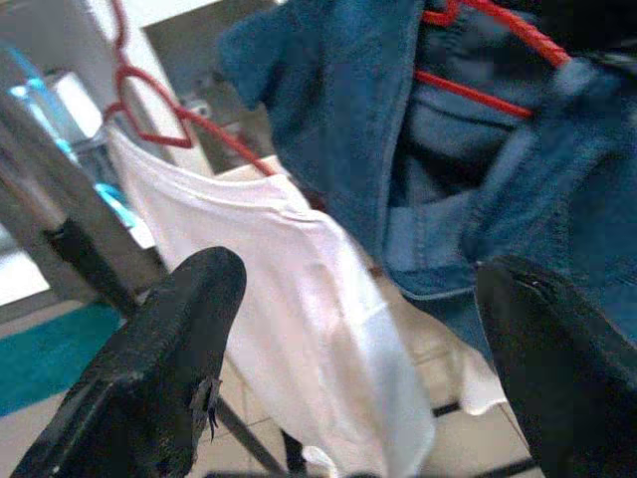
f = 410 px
Report the depth value at the white T-shirt at (288, 299).

12 in

Is the surface at (184, 298) nearer to the point the photo was taken from than the surface at (110, 116)? Reply YES or NO.

YES

How much distance lies between the white T-shirt at (288, 299) and the surface at (110, 116), point to point?

9 in

Could you work out the distance between the surface at (376, 77) and the surface at (110, 279)?

12 in

What's the spatial distance between the surface at (86, 246) and the surface at (394, 99)?

12 in

Depth of the surface at (110, 279) from the viewer?

16 in

Depth reading at the surface at (376, 77)?

11 in

The surface at (394, 99) nearer to the lens than the surface at (86, 246)? Reply YES or NO.

YES

